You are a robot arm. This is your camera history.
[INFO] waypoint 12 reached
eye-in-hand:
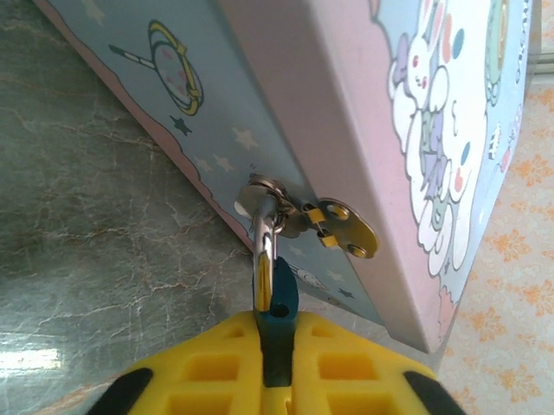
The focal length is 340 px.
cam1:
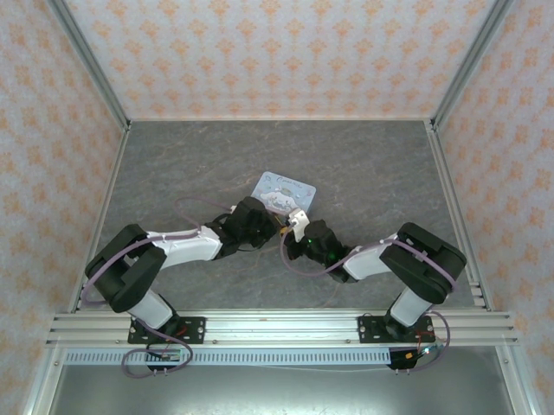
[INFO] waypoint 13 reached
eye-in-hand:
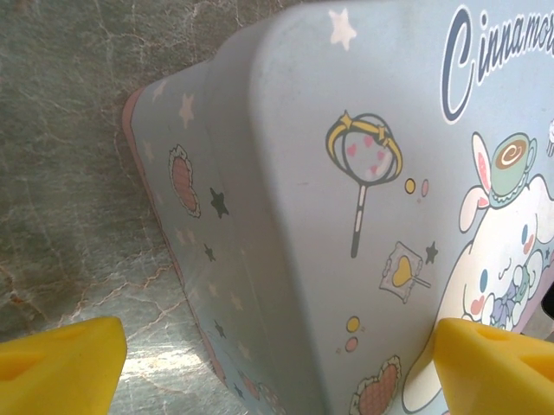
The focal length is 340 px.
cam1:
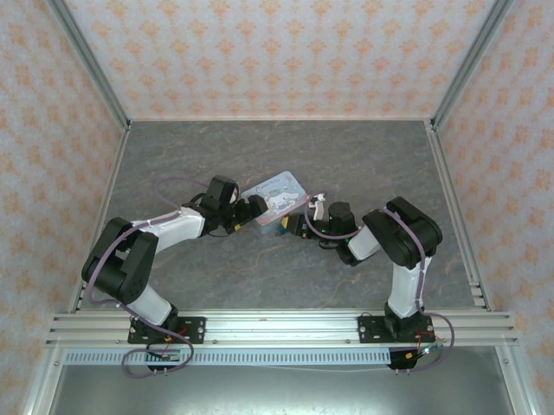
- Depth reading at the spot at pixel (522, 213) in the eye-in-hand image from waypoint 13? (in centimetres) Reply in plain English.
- About 11.7 cm from the camera.
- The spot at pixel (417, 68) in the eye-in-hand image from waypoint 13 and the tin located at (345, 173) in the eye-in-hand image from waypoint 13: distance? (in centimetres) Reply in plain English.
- It's about 2.6 cm.
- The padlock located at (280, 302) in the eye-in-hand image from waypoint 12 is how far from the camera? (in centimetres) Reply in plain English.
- Roughly 8.1 cm.
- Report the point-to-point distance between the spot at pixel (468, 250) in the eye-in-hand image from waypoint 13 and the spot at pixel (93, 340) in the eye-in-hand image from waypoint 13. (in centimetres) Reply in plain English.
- About 9.9 cm.
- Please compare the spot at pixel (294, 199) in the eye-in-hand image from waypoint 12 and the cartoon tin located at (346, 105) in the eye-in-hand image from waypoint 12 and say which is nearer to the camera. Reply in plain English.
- The cartoon tin located at (346, 105) in the eye-in-hand image from waypoint 12 is closest.
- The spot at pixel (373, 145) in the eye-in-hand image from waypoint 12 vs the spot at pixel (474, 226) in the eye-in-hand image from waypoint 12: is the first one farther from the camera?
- no
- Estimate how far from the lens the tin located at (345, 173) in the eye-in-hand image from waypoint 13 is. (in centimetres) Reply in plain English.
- That's 5.6 cm.
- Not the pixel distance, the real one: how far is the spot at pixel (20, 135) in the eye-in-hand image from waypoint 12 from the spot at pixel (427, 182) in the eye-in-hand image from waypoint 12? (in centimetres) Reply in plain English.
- Approximately 10.5 cm.
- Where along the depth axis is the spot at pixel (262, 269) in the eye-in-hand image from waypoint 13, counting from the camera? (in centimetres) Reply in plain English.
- Its depth is about 6.1 cm.
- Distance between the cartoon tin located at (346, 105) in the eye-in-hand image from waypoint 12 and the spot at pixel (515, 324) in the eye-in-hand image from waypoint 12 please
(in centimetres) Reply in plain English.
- Best guess: 66.5 cm.
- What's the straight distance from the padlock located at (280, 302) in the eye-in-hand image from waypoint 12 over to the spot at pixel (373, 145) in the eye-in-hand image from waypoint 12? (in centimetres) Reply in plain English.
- About 4.2 cm.
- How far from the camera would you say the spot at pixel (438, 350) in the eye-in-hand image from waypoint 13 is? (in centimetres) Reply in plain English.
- It's 9.1 cm away.
